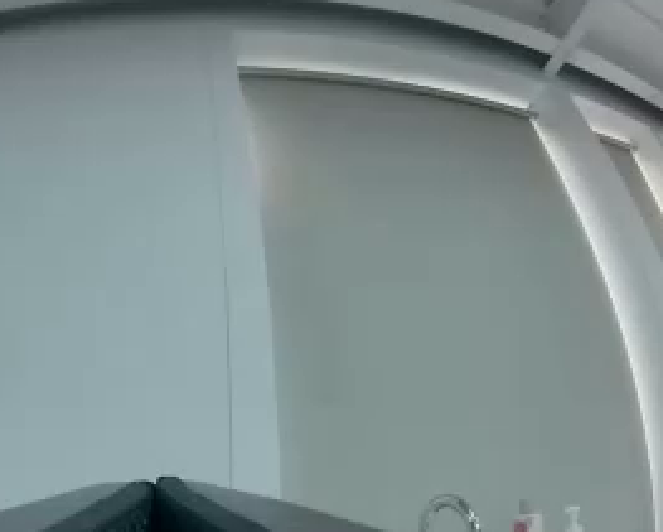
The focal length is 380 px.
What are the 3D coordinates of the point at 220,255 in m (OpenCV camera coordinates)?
(-0.248, -0.025, 0.859)

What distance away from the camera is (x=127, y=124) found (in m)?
0.950

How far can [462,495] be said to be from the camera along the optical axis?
1.073 m

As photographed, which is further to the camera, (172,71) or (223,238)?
(172,71)

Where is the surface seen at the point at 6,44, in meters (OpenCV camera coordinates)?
(-1.113, -0.907, 0.969)

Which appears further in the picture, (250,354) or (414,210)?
(414,210)

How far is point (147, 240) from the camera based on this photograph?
2.644 ft

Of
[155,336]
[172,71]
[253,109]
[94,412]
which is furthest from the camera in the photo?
[253,109]

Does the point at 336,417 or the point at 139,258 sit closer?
the point at 139,258

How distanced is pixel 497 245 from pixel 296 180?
0.814 metres

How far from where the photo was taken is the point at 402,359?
3.822 ft

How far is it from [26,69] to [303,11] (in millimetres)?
1176

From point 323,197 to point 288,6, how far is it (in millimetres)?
939

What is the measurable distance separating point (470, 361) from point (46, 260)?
125.3 centimetres

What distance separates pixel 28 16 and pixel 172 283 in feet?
4.542

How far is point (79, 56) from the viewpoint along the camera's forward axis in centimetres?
103.4

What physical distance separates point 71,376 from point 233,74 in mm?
1072

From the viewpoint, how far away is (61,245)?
0.716 m

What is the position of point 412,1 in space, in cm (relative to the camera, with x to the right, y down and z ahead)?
(42.4, -109.6, 158.0)

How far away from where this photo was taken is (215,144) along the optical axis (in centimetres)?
101.7

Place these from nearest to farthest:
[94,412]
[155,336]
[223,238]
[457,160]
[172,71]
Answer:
[94,412], [155,336], [223,238], [172,71], [457,160]

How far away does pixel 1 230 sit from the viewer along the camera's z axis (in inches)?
26.38

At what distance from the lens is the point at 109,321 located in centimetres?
68.8
